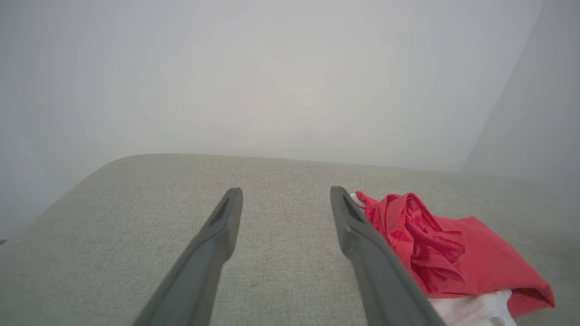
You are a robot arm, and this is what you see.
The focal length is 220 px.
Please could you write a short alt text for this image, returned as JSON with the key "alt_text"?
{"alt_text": "Two gripper fingers above a grey surface with a crumpled red item lying to the right"}
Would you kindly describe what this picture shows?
Two dark gripper fingers reach over a plain greyish surface, with a crumpled red fabric-like item and something white beneath it on the right, and a pale wall behind.
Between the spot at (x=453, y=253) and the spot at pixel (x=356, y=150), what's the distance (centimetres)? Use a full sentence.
As the crow flies, the spot at (x=453, y=253) to the spot at pixel (x=356, y=150) is 53.6 centimeters.
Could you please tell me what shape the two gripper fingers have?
They are long and tapered, narrowing towards rounded tips.
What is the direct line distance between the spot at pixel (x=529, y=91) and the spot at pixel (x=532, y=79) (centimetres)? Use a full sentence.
The real-world distance between the spot at pixel (x=529, y=91) and the spot at pixel (x=532, y=79) is approximately 3.7 centimeters.
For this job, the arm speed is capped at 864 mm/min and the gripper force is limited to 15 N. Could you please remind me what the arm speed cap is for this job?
The arm speed is capped at 864 mm/min.
